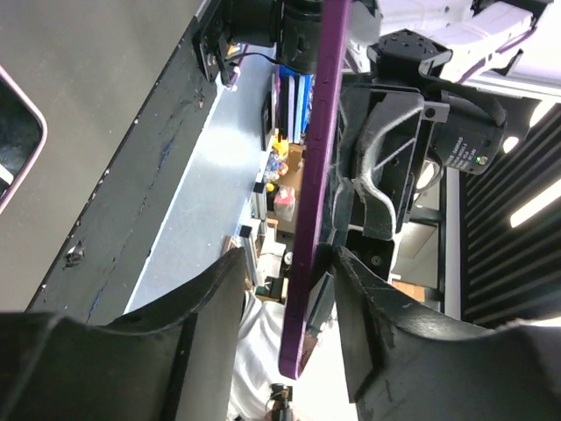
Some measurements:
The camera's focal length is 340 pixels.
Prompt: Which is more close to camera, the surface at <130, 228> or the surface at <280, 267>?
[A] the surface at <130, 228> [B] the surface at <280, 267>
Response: [A]

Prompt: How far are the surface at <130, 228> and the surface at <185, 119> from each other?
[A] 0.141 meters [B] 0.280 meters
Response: [A]

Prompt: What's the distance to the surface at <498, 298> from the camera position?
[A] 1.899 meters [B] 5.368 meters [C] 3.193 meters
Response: [C]

